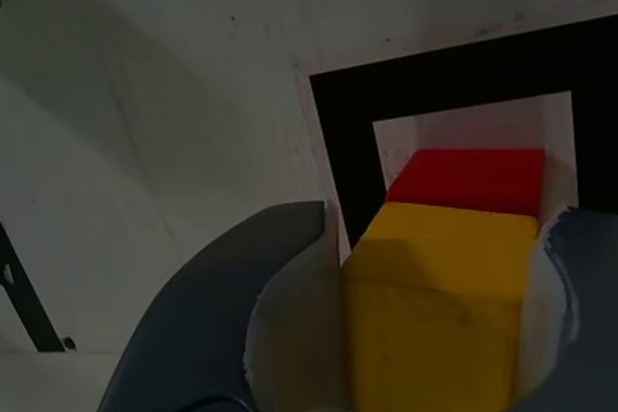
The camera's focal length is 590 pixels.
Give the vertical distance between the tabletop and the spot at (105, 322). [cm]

0.0 centimeters

